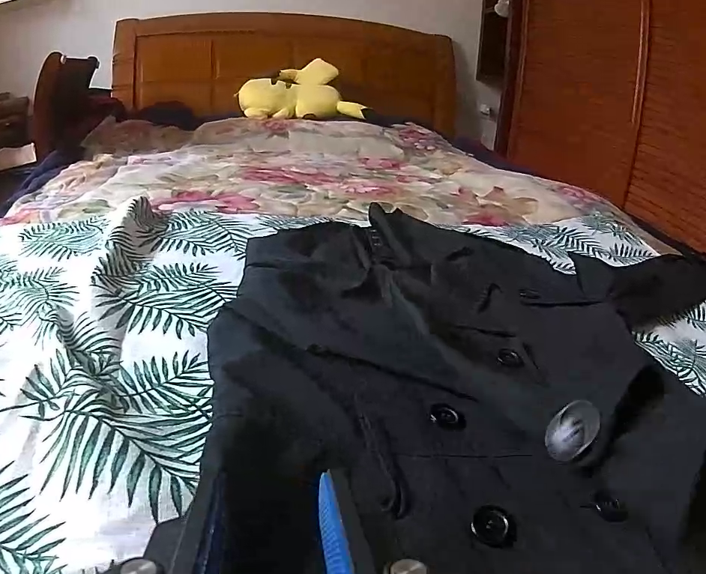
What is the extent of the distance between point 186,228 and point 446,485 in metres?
0.52

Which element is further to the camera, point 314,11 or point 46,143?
point 314,11

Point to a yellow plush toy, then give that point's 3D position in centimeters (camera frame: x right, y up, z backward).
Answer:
[297,93], at (-18.1, 73.9, -162.9)

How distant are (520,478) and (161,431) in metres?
0.22

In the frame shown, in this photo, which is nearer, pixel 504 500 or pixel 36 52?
pixel 504 500

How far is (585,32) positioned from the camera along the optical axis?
1201mm

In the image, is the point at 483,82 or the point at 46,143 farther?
the point at 483,82

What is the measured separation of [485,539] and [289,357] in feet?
0.61

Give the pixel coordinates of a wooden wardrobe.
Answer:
(691, 93)

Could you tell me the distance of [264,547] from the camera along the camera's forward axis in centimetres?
16.9

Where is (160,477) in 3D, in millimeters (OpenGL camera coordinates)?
(-99, -97, -208)

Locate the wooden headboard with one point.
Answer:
(280,55)

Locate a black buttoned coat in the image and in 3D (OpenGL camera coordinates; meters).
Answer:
[468, 354], at (0.101, -0.056, -0.389)

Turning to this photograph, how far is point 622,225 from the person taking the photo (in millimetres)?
831

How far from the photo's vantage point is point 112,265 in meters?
0.45

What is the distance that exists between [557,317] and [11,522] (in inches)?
20.64

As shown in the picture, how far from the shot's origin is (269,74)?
1713 millimetres

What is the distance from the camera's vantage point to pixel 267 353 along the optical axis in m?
0.32

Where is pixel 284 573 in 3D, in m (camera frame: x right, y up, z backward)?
(-0.025, -0.118, -0.163)

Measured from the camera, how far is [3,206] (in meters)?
0.76

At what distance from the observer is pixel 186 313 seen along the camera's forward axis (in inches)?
15.92
